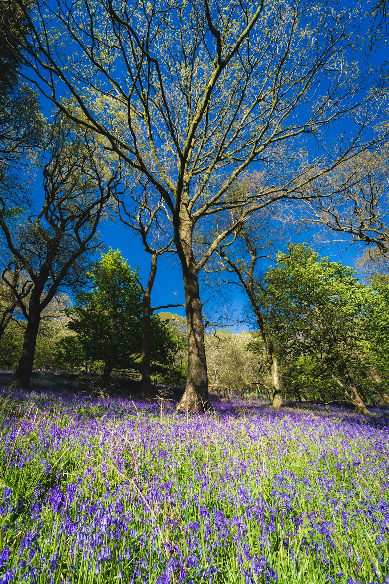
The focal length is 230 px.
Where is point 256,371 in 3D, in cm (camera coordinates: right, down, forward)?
(890, 1136, 3353)

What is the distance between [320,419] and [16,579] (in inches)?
346

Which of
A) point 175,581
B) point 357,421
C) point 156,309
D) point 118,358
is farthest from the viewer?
point 118,358

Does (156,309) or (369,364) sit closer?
(369,364)

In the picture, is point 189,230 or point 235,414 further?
point 189,230

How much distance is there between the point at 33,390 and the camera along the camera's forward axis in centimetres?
988

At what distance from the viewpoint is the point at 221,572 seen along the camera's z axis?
1.42 metres

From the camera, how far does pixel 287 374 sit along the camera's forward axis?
1971 centimetres

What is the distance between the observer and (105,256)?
21.2 meters

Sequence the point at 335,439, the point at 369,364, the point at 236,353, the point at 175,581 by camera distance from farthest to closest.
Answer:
the point at 236,353 > the point at 369,364 > the point at 335,439 > the point at 175,581

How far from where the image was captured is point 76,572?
131 cm

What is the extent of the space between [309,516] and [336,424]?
19.5 feet

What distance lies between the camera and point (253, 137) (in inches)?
386

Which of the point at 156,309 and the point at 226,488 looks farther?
the point at 156,309

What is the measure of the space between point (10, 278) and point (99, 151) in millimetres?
13550

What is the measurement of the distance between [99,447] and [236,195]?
12164 millimetres

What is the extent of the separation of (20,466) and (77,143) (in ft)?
43.3

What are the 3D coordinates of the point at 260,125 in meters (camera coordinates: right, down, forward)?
(2.63, -6.69, 9.40)

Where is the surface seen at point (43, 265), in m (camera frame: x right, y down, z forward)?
(-6.61, -1.16, 10.24)

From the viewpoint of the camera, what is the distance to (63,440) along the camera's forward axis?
3438 mm

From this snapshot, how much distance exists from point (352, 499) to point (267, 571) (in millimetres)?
1721

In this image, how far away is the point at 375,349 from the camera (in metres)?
10.6

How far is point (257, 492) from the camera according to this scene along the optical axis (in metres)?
2.15
